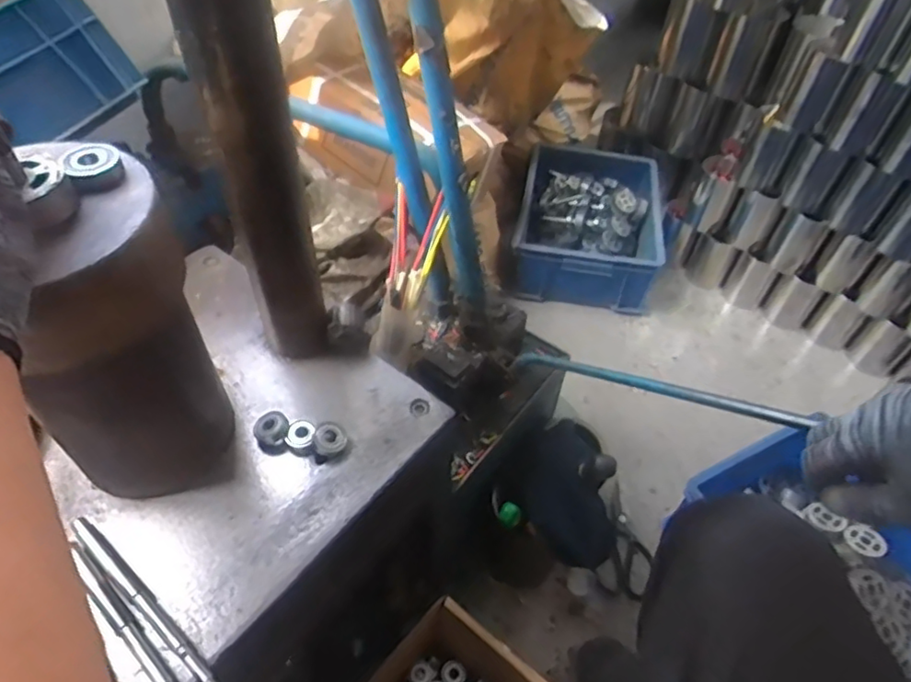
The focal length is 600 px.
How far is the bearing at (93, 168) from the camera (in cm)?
38.9
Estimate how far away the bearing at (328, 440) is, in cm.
54.6
